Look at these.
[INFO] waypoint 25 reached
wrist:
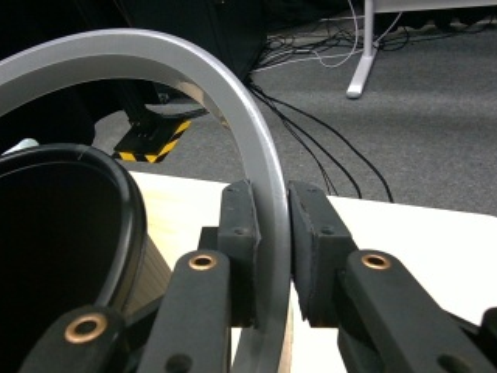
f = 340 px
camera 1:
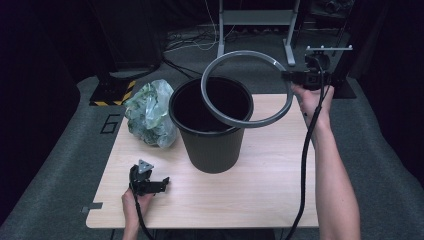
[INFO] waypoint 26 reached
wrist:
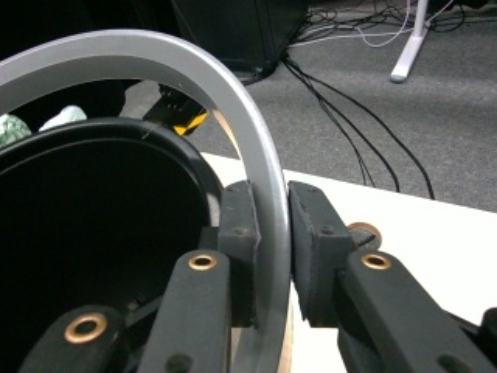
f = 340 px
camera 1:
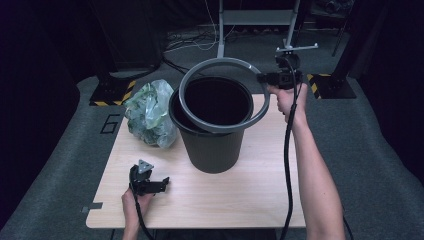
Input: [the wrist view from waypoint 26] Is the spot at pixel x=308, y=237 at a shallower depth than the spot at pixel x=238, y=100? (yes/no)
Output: Yes
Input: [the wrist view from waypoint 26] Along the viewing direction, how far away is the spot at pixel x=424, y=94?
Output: 1.50 m
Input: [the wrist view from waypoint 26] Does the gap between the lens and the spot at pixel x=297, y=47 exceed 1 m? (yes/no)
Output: Yes
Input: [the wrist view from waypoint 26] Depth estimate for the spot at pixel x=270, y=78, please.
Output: 1.82 m
